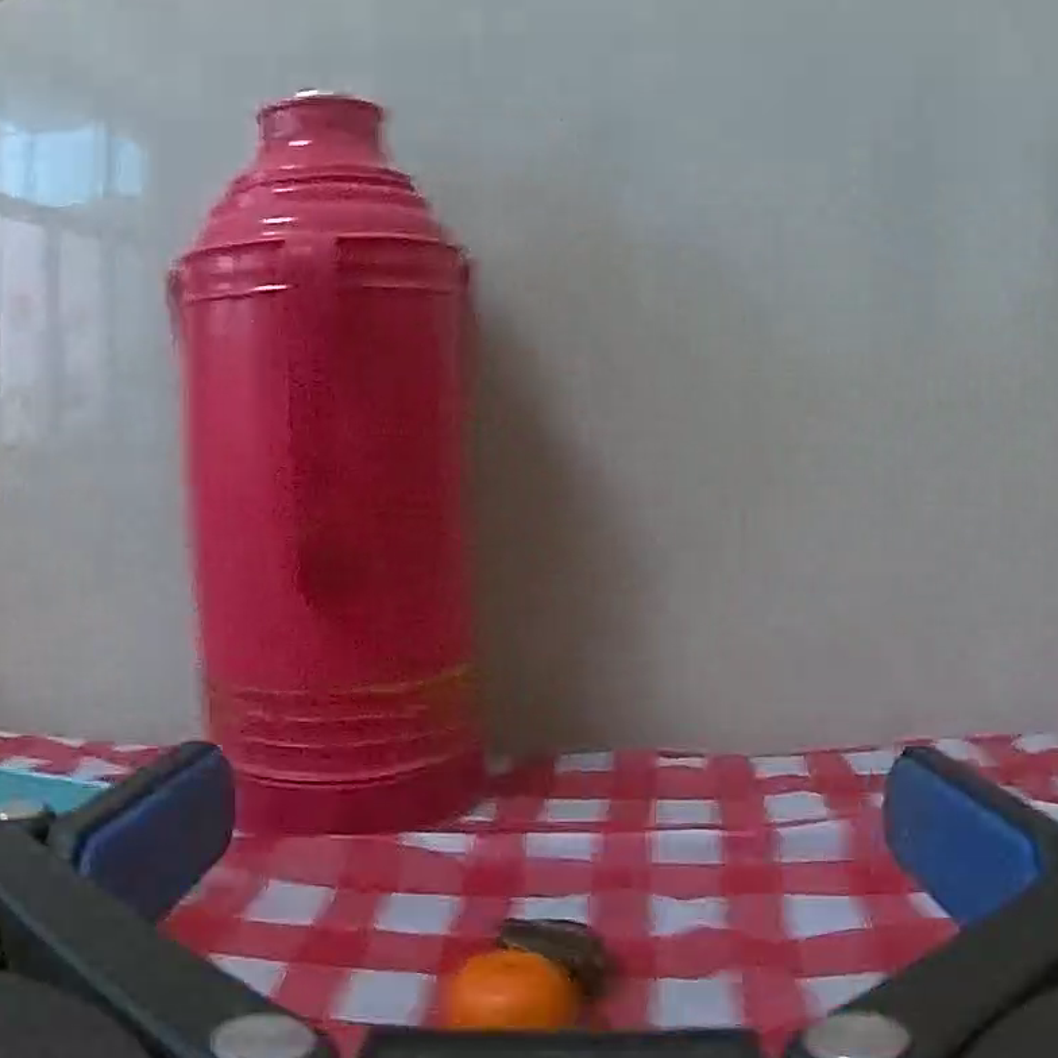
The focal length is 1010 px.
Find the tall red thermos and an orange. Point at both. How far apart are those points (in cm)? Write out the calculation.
Tall red thermos: at (335, 479), depth ≈ 41.8 cm
Orange: at (510, 992), depth ≈ 28.5 cm
Difference across the image ≈ 18.1 cm
Depth difference = 41.8 - 28.5 = 13.3 cm
Straight-line distance = √(difference across the image² + depth difference²) = √(18.1² + 13.3²) = 22.5 cm
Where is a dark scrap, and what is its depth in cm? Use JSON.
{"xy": [564, 945], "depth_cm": 32.8}
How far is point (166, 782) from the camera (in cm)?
11.2
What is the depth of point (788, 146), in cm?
56.2
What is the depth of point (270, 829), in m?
0.453
